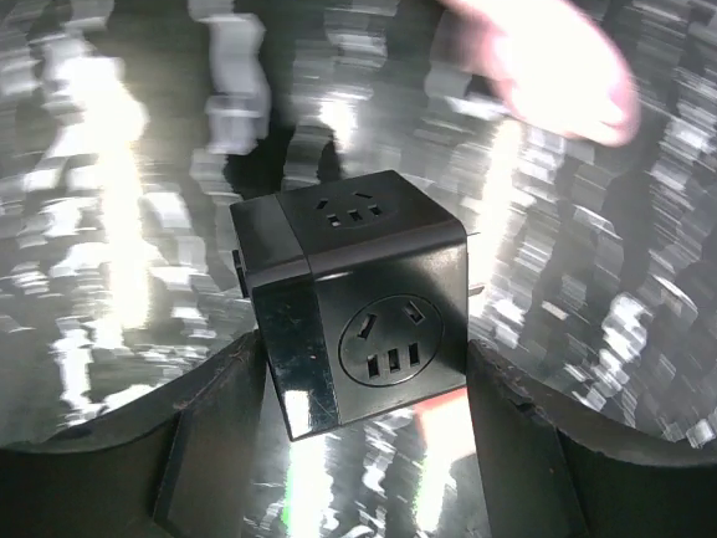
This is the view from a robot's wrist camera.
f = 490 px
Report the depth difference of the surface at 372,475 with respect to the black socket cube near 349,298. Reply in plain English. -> The additional distance from the camera to the surface at 372,475, beyond the black socket cube near 349,298, is 18.0 cm.
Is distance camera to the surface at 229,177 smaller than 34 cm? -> yep
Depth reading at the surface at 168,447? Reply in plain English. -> The depth at the surface at 168,447 is 7.7 cm.
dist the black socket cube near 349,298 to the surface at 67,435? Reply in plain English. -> As the crow flies, the black socket cube near 349,298 to the surface at 67,435 is 6.7 cm.
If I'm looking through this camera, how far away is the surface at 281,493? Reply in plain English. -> The surface at 281,493 is at a depth of 29.0 cm.
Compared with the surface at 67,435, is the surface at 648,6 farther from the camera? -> yep
